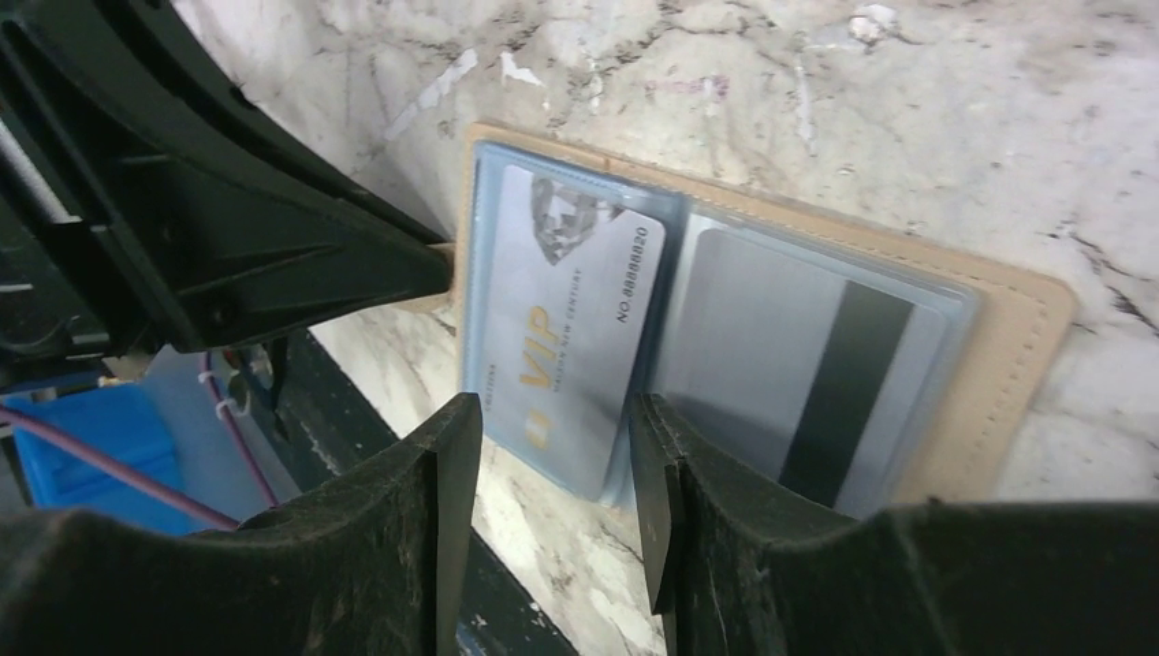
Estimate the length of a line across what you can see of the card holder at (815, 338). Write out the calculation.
Physical size ≈ 14.9 cm
Opposite edges: (455, 287), (1007, 439)
Size in pixels = √((1007 − 455)² + (439 − 287)²) = 573 px
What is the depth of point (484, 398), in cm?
19.5
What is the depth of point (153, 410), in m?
0.68
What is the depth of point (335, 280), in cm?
19.2
